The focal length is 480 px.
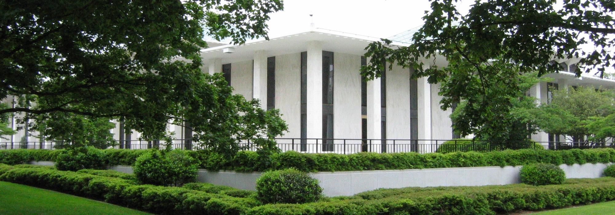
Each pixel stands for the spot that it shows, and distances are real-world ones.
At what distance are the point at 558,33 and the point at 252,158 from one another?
378 inches

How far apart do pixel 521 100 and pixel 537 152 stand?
8.23m

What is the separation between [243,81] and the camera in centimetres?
3116

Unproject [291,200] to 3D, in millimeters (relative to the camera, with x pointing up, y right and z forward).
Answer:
(-2426, -420, 12586)

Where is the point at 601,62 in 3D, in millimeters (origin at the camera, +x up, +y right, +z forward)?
(820, 5376, 8867)

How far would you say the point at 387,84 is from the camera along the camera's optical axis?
2984cm

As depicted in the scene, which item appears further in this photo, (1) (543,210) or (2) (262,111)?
(1) (543,210)

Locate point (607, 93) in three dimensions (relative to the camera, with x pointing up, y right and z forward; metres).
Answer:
(1.12, 23.95, 38.69)

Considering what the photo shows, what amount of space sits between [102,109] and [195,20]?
357 cm

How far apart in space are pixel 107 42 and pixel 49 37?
59.2 inches

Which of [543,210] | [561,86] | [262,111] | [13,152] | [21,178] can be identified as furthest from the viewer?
[561,86]

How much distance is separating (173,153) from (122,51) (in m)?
5.96

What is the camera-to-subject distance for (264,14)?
43.8ft

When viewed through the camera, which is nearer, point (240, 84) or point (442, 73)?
point (442, 73)

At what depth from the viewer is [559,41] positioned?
930 centimetres

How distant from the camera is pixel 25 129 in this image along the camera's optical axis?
1561 inches

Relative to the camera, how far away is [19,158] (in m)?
29.2

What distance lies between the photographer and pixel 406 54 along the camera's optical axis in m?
10.5

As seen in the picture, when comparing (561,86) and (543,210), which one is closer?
(543,210)

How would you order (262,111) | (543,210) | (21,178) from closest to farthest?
(262,111) → (543,210) → (21,178)

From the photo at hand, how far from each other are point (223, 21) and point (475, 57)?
6837mm

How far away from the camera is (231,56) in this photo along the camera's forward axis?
29.8 metres

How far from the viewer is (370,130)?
2781 cm
